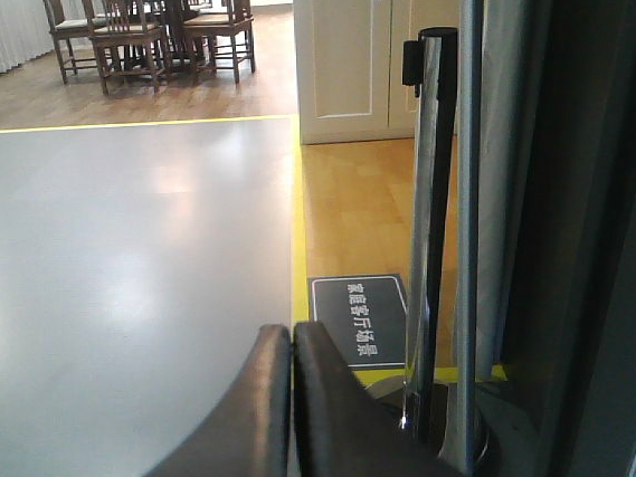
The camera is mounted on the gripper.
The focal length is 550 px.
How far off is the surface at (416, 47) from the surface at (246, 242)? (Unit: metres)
1.12 metres

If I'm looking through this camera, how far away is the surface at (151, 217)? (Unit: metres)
2.19 metres

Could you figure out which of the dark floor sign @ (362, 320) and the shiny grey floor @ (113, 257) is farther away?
the shiny grey floor

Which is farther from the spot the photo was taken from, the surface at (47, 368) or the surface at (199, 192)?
the surface at (199, 192)

